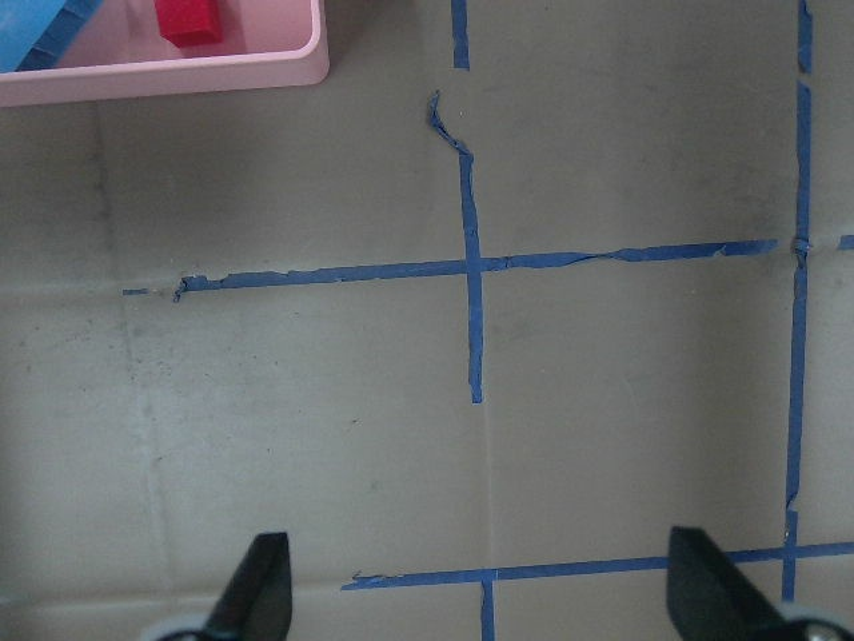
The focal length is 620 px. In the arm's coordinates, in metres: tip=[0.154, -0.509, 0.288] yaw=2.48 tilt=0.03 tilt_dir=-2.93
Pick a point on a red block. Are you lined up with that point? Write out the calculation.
Red block: at (188, 23)
Where the gripper would land: (440, 363)
Error right in the image ≈ -0.155 m
Error up in the image ≈ 0.225 m
Image right, in the arm's axes = (cos(yaw), sin(yaw)) = (cos(2.48), sin(2.48)) = (-0.789, 0.614)
Image up, in the arm's axes = (-sin(yaw), cos(yaw)) = (-0.614, -0.789)
Move = error right × image right + error up × image up = -0.155 × (-0.789, 0.614) + 0.225 × (-0.614, -0.789) = (-0.016, -0.273) m
New position = tip + move = (0.154, -0.509) + (-0.016, -0.273) = (0.138, -0.782) m
Length of the move = √((-0.016)² + (-0.273)²) = 0.273 m
Lined up (within 0.02 m)? 0.273 ≥ 0.02, so no
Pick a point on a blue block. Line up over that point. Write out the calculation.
Blue block: at (36, 27)
Where the gripper would land: (440, 363)
Error right in the image ≈ -0.247 m
Error up in the image ≈ 0.223 m
Image right, in the arm's axes = (cos(yaw), sin(yaw)) = (cos(2.48), sin(2.48)) = (-0.789, 0.614)
Image up, in the arm's axes = (-sin(yaw), cos(yaw)) = (-0.614, -0.789)
Move = error right × image right + error up × image up = -0.247 × (-0.789, 0.614) + 0.223 × (-0.614, -0.789) = (0.058, -0.328) m
New position = tip + move = (0.154, -0.509) + (0.058, -0.328) = (0.212, -0.837) m
Length of the move = √(0.058² + (-0.328)²) = 0.333 m
Lined up already (within 0.02 m)? 0.333 ≥ 0.02, so no
